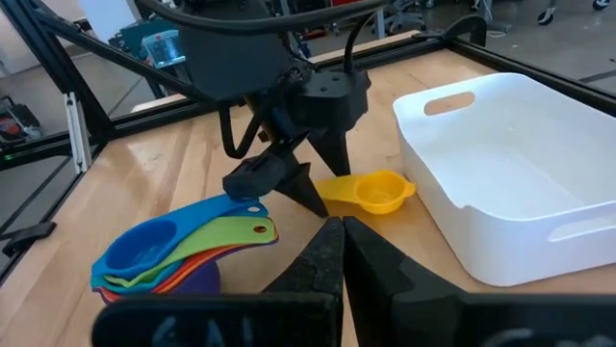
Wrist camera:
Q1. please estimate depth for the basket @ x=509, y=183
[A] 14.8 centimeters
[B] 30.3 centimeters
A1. [B]

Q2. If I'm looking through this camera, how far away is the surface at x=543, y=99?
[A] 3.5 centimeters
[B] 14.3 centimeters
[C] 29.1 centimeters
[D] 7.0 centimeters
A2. [C]

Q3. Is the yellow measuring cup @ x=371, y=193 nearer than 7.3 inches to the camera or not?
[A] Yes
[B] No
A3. [B]

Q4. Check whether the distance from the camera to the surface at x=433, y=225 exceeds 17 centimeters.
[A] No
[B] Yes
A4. [B]

